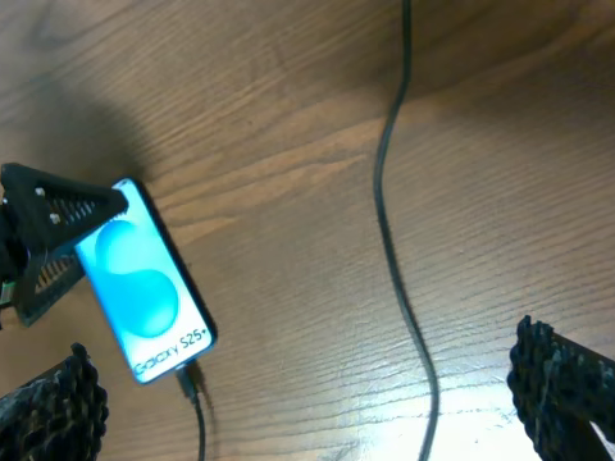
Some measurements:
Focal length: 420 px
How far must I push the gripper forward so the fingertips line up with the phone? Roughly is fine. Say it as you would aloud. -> Twenty-one centimetres
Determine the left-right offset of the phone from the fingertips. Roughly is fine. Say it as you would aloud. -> Left twelve centimetres
